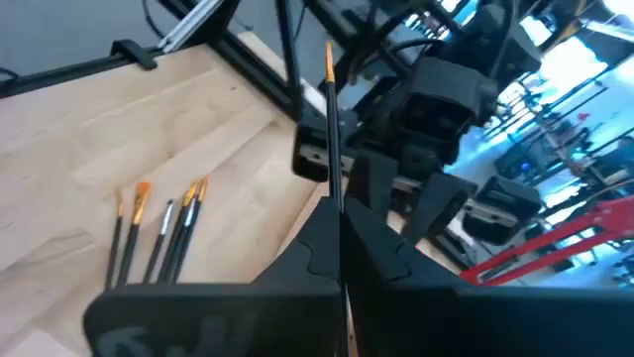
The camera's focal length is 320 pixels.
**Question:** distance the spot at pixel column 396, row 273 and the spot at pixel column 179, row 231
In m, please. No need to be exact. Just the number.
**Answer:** 0.34

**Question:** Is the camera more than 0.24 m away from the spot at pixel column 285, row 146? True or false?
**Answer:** True

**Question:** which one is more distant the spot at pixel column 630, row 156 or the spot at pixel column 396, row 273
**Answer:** spot at pixel column 630, row 156

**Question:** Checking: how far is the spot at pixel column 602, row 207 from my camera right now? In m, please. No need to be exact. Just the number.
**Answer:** 0.39

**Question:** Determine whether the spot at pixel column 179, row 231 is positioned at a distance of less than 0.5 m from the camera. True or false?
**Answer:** True

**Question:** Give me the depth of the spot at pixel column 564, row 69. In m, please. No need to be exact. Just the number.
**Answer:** 4.37

